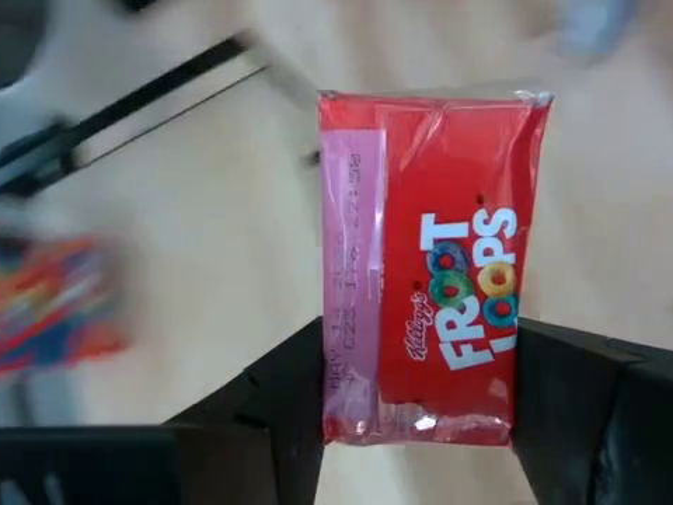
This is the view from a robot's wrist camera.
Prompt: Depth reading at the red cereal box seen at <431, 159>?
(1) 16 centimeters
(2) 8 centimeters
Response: 2

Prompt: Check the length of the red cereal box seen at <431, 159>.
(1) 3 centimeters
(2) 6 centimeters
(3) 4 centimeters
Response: 2

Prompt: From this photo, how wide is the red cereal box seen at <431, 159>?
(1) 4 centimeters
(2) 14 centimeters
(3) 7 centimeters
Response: 1

